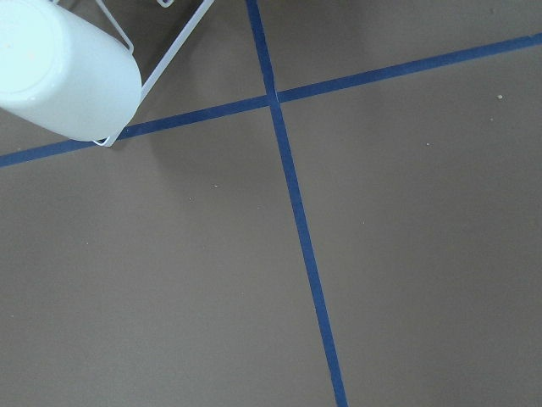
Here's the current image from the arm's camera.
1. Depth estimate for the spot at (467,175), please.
Approximately 35.3 centimetres.
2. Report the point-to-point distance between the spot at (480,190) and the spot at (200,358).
Approximately 29.6 centimetres.
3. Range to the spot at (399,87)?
Approximately 34.8 centimetres.
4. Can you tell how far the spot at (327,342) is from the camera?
Approximately 36.1 centimetres.
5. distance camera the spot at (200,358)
Approximately 36.2 centimetres.
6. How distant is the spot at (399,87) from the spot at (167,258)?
Approximately 25.7 centimetres.
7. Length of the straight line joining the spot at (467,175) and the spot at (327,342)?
Approximately 19.7 centimetres.
